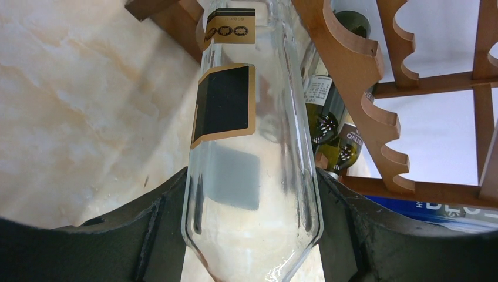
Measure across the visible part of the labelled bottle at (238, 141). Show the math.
True size ≈ 5.5 cm
Edge pixels: (192, 141), (309, 141)
Apparent size = 309 - 192 = 117 px
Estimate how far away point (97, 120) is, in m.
0.174
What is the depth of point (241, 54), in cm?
13.5
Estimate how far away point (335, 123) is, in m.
0.354
